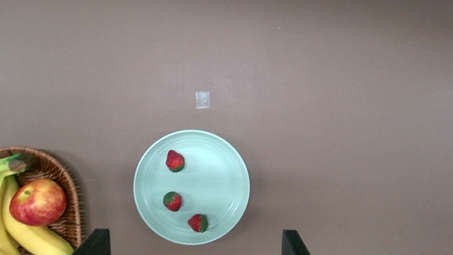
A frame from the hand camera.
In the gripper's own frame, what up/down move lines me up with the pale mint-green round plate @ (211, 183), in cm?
6.9 centimeters down
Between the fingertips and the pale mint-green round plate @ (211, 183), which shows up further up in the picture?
The pale mint-green round plate @ (211, 183)
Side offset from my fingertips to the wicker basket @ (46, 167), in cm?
28.2 centimeters left
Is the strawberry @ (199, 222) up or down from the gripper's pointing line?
Down
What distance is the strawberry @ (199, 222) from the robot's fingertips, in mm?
About 346 millimeters
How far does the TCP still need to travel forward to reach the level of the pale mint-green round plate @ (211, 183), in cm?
About 34.6 centimeters
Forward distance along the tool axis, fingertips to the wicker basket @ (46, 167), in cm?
About 33.3 centimeters
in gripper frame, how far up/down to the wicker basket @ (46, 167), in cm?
3.9 centimeters down
